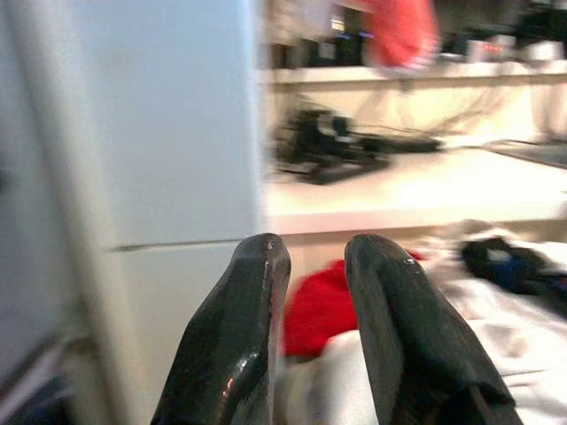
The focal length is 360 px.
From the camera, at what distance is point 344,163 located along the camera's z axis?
2.581ft

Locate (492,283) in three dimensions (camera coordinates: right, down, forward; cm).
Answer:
(19.7, 6.7, 34.2)

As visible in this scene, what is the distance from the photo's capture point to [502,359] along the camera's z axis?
0.850 ft

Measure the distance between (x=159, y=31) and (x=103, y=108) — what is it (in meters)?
0.067

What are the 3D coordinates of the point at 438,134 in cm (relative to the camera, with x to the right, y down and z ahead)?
(41.7, -21.8, 98.2)

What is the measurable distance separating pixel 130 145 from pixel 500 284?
0.347 metres

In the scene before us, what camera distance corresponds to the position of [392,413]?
0.213ft

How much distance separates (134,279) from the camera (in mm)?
306

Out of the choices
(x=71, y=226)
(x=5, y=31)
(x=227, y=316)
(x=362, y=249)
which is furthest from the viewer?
(x=71, y=226)

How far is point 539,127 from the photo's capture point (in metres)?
0.985

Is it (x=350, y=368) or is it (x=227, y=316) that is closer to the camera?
(x=227, y=316)

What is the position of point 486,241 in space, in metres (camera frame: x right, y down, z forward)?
(0.214, 0.030, 0.381)

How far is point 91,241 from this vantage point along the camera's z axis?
0.928 ft

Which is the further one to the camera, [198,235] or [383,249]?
[198,235]

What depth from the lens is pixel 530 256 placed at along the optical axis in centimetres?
33.8

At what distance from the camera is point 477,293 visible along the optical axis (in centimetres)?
32.1

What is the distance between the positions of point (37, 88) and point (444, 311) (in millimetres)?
278

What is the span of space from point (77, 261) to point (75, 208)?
0.155ft

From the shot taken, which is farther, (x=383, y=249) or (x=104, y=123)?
(x=104, y=123)

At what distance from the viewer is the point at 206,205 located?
11.50 inches

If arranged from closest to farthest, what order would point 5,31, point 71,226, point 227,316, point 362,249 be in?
point 227,316
point 362,249
point 5,31
point 71,226

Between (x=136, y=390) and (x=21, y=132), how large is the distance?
24.9 cm

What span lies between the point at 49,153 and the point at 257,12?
17.8 centimetres
